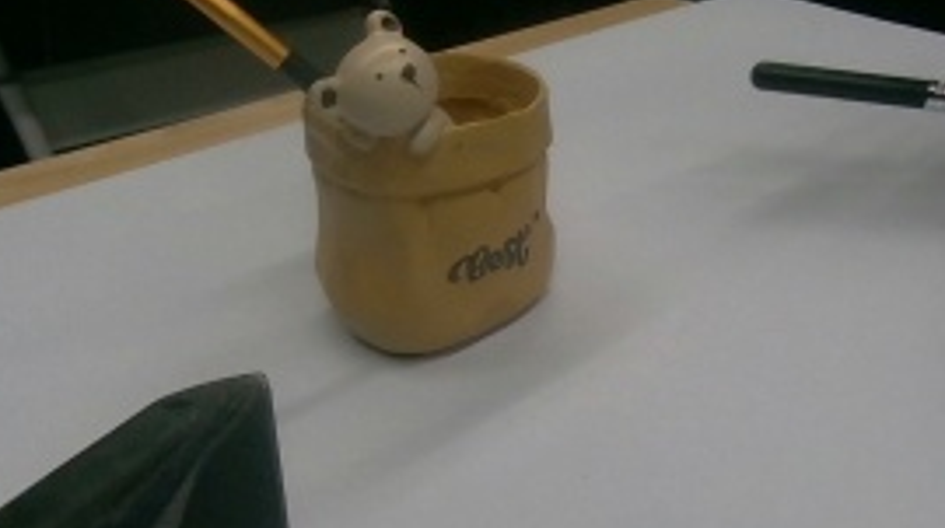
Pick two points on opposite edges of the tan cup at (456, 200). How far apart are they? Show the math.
Actual size: about 7.2 cm
Opposite edges: (319, 212), (542, 194)
Size in pixels = sqrt((542 - 319)^2 + (212 - 194)^2) = 224 px
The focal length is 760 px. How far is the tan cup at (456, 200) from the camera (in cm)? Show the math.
Depth = focal length * actual size / size in pixels = 760 * 7.2 / 224 = 24.4 cm
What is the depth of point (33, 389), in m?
0.245
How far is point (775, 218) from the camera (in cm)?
33.5
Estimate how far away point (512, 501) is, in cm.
21.0
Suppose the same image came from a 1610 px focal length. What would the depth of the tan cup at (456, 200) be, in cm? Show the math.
Depth = focal length * actual size / size in pixels = 1610 * 7.2 / 224 = 51.8 cm
